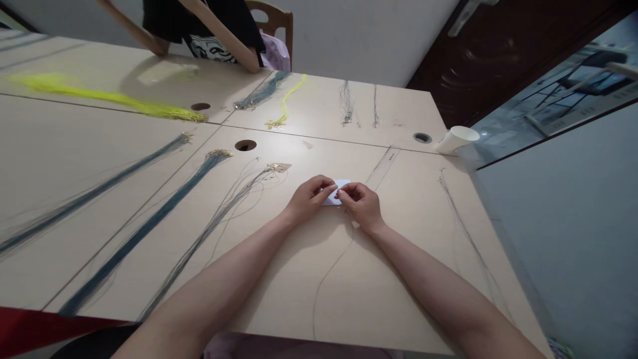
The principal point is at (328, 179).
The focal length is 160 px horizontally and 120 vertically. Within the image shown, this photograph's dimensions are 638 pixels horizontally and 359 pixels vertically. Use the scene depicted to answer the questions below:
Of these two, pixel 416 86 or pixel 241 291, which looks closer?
pixel 241 291

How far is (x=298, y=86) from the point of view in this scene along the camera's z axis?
621 millimetres

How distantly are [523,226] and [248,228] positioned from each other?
2.049 metres

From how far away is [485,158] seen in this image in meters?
1.714

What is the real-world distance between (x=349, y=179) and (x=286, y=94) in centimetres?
50.8

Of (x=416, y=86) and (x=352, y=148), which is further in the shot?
(x=416, y=86)

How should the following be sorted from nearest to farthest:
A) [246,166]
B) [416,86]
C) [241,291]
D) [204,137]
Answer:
[241,291] → [246,166] → [204,137] → [416,86]

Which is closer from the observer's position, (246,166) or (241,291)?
(241,291)

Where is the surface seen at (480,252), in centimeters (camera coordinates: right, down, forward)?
(30.1, 19.2, 31.2)

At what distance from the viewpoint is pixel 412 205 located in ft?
1.173

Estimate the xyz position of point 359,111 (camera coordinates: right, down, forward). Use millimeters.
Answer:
(106, -317, 557)

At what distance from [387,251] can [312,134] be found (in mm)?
414

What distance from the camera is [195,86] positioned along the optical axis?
53.0cm

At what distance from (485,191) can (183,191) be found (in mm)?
2148

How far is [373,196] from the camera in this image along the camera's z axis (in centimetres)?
28.0

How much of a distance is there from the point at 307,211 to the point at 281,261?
4.68 inches

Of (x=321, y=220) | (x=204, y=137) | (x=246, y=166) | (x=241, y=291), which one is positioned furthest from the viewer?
(x=204, y=137)

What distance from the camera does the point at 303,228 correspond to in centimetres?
30.2

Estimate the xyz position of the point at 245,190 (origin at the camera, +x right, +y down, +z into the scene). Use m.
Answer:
(-0.179, 0.033, 0.336)

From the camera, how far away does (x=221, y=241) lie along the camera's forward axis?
27.6 cm

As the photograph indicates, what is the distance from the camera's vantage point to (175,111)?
0.447m

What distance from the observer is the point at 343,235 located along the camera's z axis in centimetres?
30.1

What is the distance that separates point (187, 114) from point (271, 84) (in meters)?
0.339
